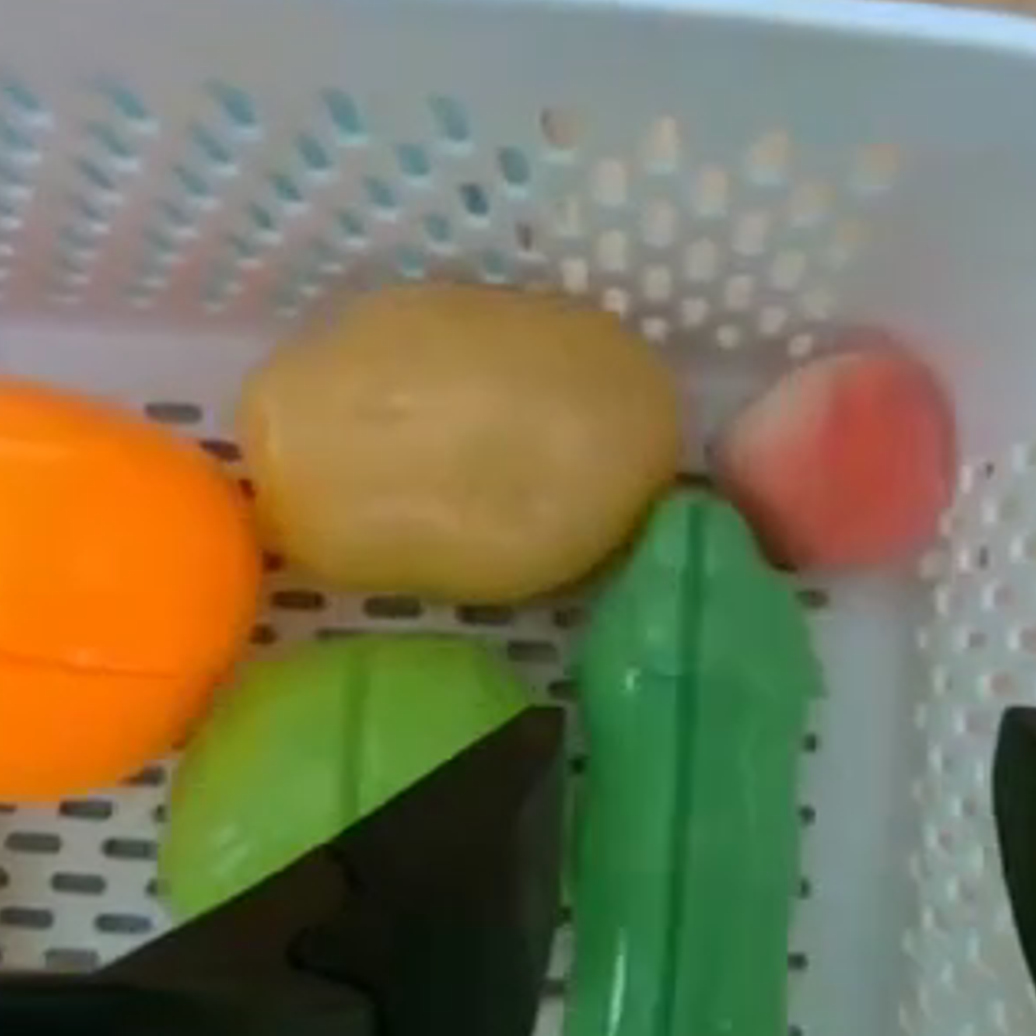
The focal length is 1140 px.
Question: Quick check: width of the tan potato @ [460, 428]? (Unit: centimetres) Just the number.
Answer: 4.0

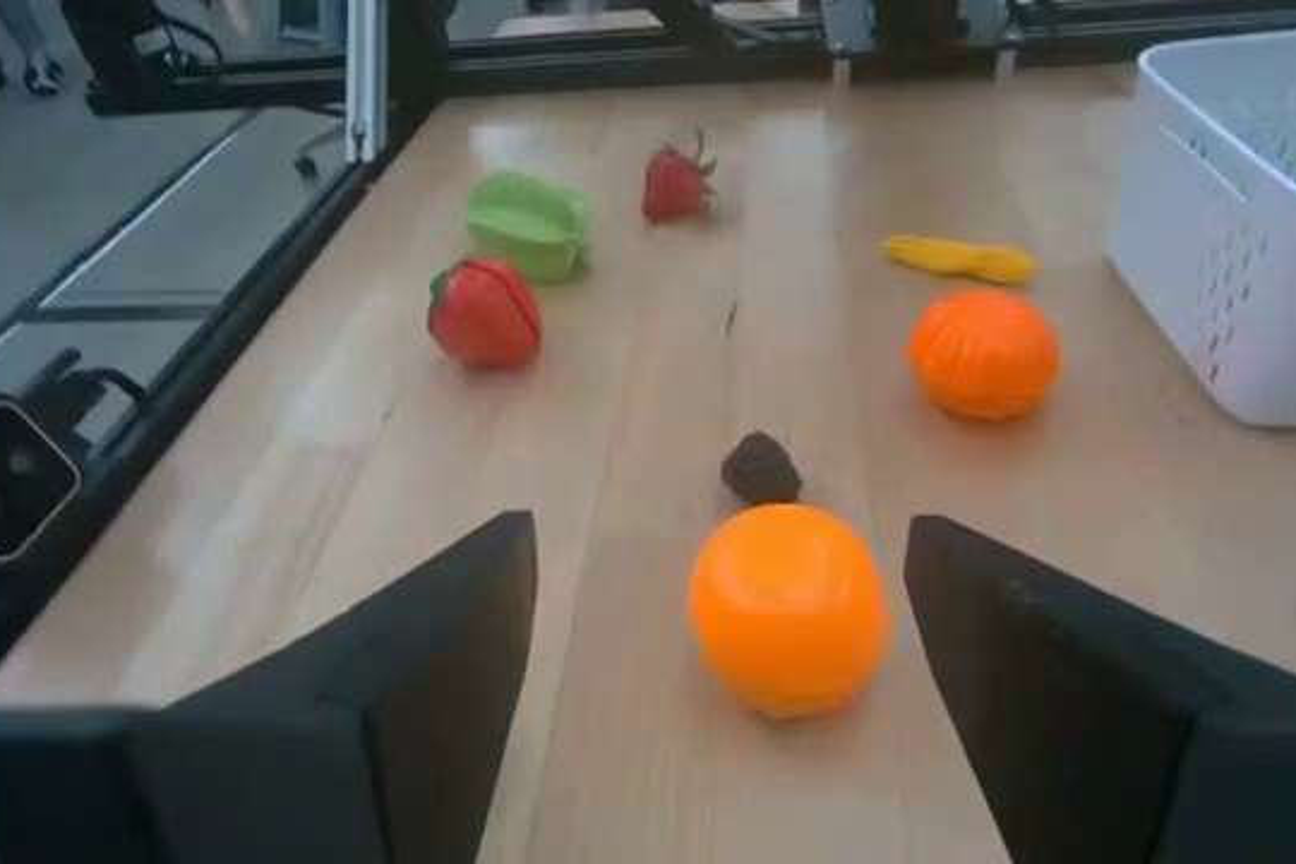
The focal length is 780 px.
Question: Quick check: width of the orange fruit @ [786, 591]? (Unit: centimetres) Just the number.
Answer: 4.8

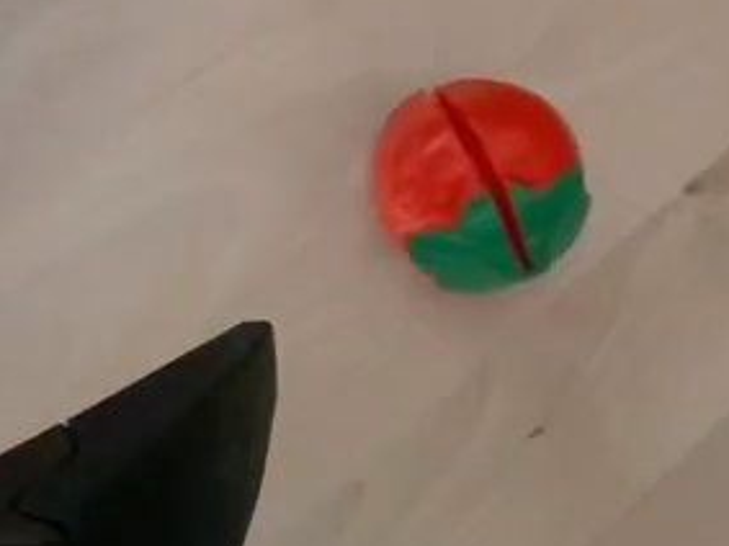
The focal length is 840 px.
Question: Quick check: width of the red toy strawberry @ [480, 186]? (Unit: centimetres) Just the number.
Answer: 4.1

